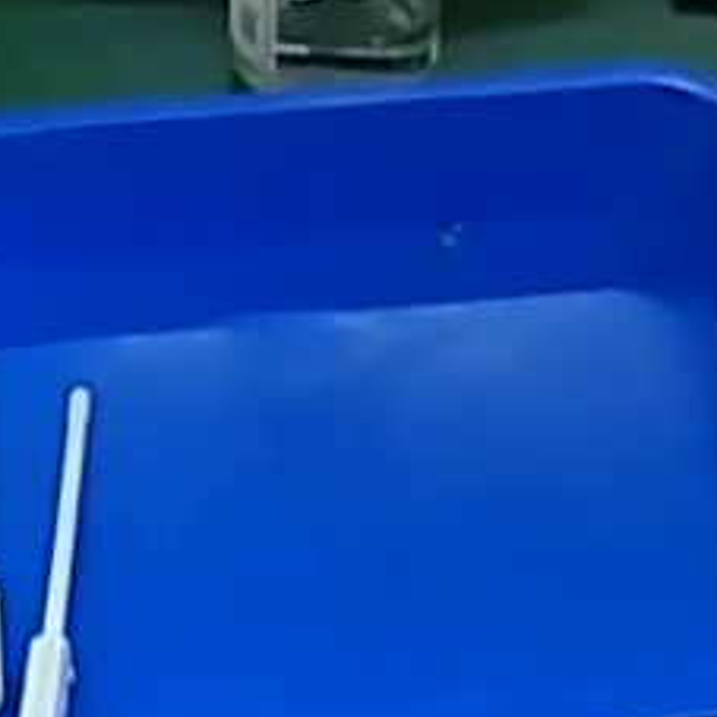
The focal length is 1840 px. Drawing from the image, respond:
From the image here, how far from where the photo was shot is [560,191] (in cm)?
62.8

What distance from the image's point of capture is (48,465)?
54.1 centimetres

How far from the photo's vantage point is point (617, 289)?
0.629 metres

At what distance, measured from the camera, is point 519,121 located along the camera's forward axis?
0.626m

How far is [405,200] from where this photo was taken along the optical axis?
24.91 inches

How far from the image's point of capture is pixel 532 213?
0.630 meters

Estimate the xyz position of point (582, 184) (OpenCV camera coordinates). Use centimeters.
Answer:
(7.5, -5.7, 62.6)

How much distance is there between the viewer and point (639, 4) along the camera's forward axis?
757 millimetres

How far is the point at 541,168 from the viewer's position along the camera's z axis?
627 millimetres

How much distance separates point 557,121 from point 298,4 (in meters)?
0.129

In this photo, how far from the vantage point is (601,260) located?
628 millimetres

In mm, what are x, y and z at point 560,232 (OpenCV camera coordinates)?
(68, -42, 630)

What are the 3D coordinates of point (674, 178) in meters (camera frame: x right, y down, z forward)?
(0.104, -0.059, 0.619)
